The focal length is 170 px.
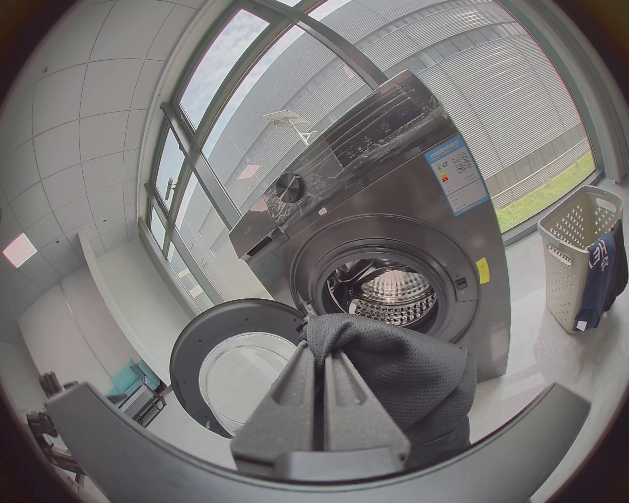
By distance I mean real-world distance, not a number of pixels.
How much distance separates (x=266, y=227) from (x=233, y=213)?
4.061 ft

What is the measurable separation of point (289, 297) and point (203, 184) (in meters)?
1.46

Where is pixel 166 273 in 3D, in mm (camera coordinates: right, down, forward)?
(-2875, 436, 2618)

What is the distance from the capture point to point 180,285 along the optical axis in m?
2.68

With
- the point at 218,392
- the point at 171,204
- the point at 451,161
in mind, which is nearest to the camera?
the point at 451,161

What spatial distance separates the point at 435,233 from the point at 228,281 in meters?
2.24

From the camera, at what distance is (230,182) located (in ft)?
4.59

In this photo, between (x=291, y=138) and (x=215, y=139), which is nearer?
(x=291, y=138)

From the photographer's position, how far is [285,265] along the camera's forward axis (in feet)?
1.42

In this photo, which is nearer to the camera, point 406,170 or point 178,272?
point 406,170

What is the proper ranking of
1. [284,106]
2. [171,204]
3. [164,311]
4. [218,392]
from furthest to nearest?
1. [164,311]
2. [171,204]
3. [284,106]
4. [218,392]

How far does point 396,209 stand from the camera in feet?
0.86

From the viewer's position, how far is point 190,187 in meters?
1.68

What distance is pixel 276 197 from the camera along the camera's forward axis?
35.0 cm

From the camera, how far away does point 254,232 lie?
0.41 meters

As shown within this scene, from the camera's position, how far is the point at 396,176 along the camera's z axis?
237mm

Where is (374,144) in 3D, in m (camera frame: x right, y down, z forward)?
(0.088, -0.160, 0.222)

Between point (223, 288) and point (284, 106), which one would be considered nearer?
point (284, 106)

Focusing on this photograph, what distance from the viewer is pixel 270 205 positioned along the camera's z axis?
36.2 cm

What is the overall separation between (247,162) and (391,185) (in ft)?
4.39

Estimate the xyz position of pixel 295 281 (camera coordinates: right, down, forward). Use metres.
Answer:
(-0.053, 0.081, 0.446)

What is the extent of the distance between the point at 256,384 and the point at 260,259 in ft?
1.06

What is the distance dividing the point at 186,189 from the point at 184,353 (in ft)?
7.09
